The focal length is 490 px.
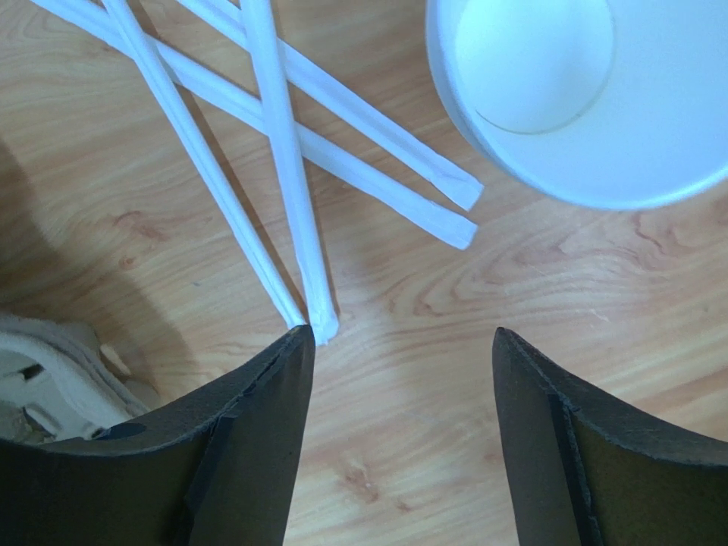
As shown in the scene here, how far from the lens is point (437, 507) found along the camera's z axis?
28.8cm

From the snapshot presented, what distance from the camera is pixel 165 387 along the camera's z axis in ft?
0.882

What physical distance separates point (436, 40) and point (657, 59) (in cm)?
9.3

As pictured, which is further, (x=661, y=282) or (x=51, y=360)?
(x=661, y=282)

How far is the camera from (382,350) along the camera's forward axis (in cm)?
25.7

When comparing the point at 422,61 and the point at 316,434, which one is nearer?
the point at 422,61

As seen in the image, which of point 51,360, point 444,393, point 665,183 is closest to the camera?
point 665,183

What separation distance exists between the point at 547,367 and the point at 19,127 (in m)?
0.244

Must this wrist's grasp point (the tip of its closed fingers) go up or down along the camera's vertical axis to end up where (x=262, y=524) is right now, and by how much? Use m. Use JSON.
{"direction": "down", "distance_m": 0.029}

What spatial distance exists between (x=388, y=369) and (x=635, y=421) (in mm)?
188

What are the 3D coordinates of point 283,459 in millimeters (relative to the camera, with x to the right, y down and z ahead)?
(-18, 42, 113)

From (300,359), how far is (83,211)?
0.168m

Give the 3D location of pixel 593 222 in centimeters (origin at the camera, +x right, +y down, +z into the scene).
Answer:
(11.2, -2.5, 23.1)

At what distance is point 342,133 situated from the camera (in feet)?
0.731

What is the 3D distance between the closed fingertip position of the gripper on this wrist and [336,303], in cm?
10.5

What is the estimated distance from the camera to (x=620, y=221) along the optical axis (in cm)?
23.1

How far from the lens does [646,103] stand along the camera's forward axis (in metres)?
0.152

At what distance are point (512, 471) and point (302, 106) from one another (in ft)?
0.562

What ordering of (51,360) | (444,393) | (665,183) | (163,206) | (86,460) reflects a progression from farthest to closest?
(444,393), (163,206), (51,360), (665,183), (86,460)

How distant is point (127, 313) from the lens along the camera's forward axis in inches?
10.08

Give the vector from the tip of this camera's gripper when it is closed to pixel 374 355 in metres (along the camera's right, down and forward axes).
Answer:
(-0.006, 0.023, 0.109)

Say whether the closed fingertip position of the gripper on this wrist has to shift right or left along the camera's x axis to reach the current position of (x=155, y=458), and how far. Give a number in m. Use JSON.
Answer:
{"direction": "left", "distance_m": 0.036}

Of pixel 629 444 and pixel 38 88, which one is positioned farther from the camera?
pixel 38 88

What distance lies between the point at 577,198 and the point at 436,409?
0.594 ft

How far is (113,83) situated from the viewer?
222 millimetres

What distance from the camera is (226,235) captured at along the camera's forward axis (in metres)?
0.241

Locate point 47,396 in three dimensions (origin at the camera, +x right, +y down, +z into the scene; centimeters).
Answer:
(-15.7, 6.2, 25.8)
